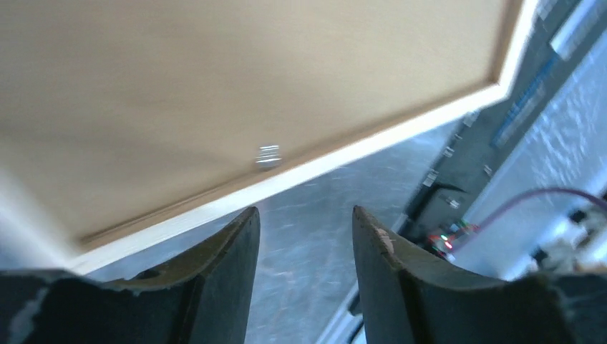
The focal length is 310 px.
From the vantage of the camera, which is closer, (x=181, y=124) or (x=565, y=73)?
(x=181, y=124)

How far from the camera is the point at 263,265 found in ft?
0.882

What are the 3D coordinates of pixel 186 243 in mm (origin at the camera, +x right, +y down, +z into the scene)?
(-85, 49, 215)

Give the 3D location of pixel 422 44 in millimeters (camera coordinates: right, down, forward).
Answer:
(74, -83, 199)

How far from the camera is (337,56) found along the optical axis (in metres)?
0.176

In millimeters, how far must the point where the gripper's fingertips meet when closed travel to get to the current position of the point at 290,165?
60

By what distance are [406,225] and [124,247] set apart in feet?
0.877

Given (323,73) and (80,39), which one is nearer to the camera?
(80,39)

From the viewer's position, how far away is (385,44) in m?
0.186

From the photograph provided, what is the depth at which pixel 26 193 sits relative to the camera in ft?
0.498

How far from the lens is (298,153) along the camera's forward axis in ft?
0.668

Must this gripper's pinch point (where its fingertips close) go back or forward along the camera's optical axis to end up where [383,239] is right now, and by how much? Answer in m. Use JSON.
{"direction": "back", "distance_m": 0.052}

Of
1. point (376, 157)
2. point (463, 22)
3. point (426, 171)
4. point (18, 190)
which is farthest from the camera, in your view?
point (426, 171)

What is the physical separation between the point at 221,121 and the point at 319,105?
0.195ft

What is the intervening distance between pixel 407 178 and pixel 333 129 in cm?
12.4

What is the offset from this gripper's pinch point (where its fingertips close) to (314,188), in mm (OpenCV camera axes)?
(7, -6, 95)

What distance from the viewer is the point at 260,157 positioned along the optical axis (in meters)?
0.192

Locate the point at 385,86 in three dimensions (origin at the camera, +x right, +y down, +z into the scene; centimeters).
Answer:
(5.1, -5.7, 20.4)

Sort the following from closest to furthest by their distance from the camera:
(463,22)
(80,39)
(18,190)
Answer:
(80,39)
(18,190)
(463,22)

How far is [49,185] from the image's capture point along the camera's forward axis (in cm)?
15.4

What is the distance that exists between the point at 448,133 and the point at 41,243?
308 mm

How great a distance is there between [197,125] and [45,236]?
0.104 meters

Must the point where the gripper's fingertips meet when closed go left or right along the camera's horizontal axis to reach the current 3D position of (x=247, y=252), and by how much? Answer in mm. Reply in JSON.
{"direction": "left", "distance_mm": 20}

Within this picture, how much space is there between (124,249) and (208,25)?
13.7 cm

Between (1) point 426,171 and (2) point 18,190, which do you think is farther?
(1) point 426,171

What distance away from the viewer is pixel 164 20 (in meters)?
0.137

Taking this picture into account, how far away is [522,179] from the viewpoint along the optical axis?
41.0 centimetres
